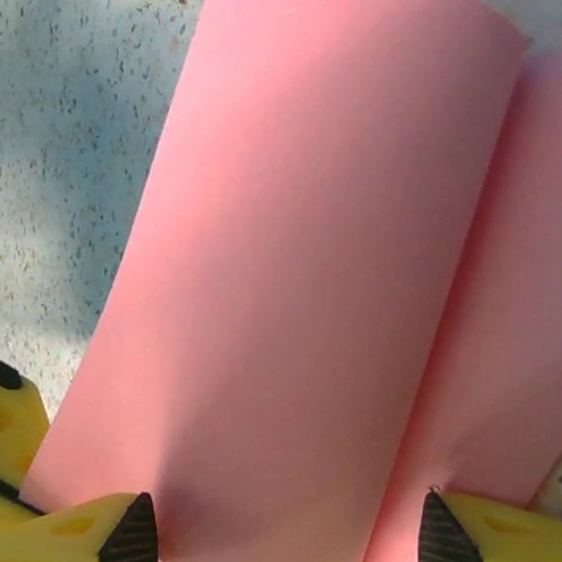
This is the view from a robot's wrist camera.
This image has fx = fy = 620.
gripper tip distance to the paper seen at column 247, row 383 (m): 0.02
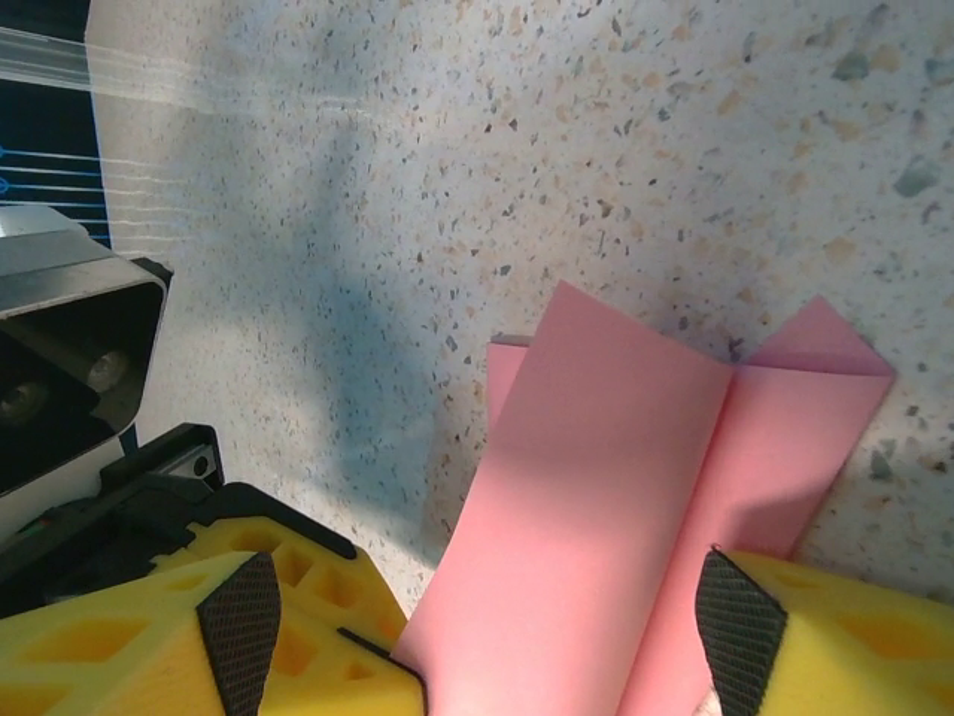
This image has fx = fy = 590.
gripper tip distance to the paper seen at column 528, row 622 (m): 0.02
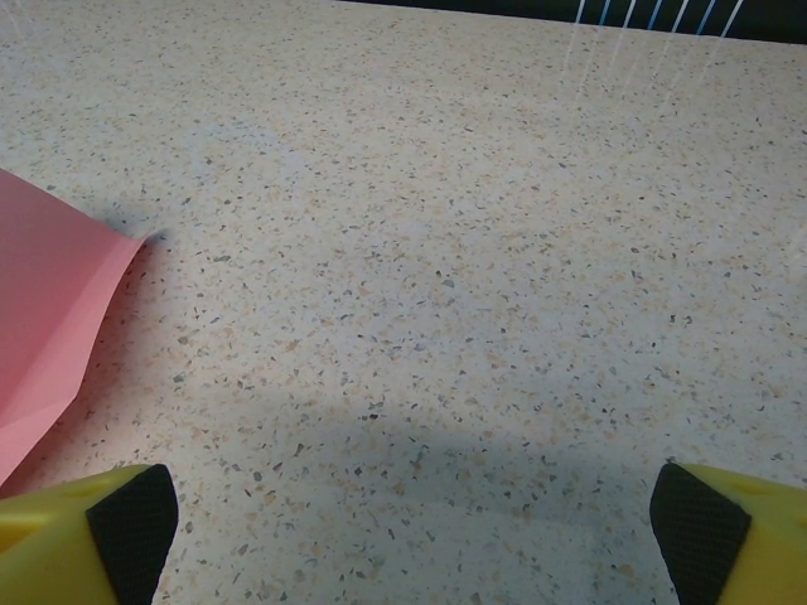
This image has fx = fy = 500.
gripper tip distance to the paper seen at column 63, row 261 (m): 0.18
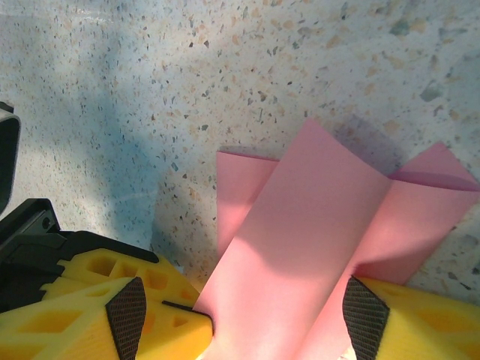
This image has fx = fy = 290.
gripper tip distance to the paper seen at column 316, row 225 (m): 0.03
